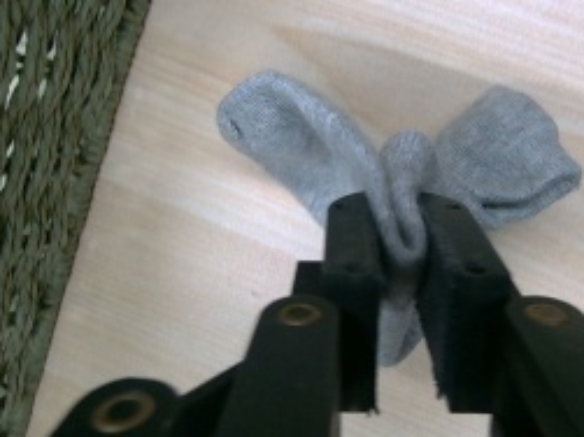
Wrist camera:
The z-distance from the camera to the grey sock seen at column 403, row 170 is 0.114 metres.
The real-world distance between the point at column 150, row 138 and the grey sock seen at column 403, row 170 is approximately 0.106 metres.
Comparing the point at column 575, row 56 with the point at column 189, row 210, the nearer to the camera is the point at column 575, row 56.
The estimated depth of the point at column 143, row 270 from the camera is 0.194 metres.
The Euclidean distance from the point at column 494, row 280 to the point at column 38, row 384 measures 0.198 metres.
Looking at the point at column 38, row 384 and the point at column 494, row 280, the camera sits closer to the point at column 494, row 280.
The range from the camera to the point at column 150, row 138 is 0.186 metres.
